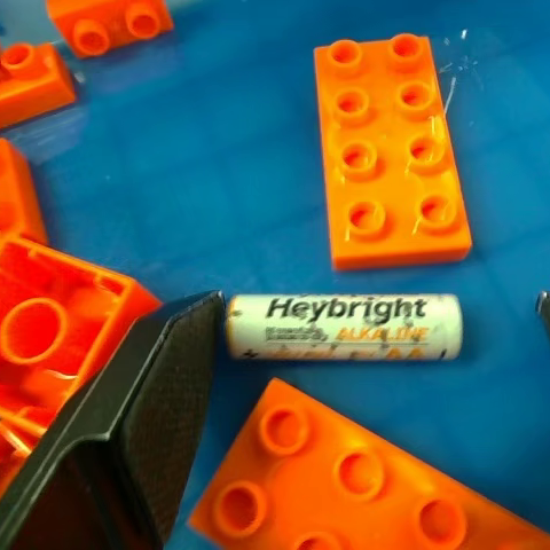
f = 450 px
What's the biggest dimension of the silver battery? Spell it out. five centimetres
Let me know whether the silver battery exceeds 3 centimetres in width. no
